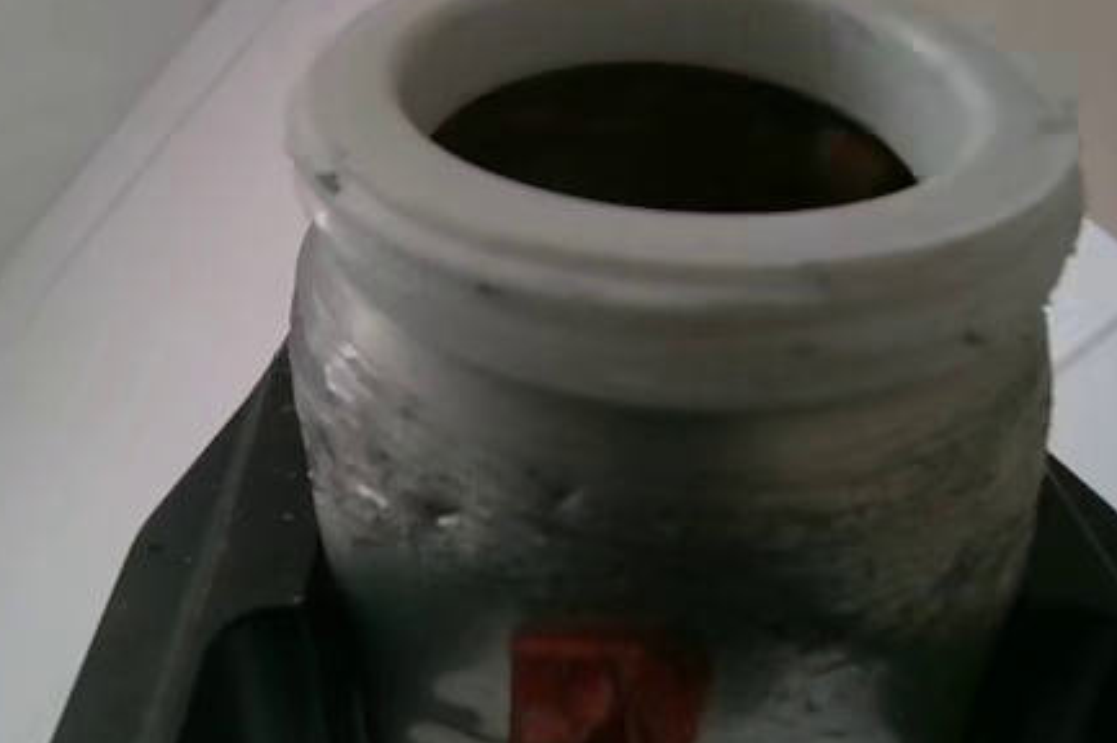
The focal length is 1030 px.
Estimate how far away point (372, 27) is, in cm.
6.1
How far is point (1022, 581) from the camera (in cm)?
6.2
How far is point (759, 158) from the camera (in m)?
0.07
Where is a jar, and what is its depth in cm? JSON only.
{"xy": [767, 488], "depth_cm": 5.3}
